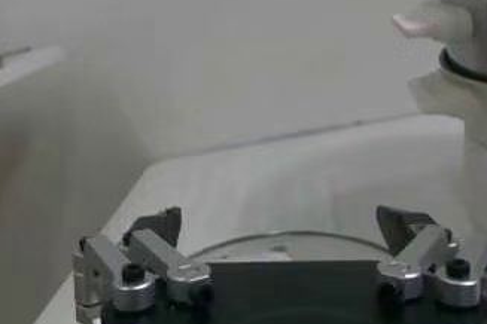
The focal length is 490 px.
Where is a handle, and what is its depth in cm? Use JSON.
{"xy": [440, 21], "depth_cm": 34.8}
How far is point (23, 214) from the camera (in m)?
0.829
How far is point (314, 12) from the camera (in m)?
0.694
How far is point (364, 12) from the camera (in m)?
0.688
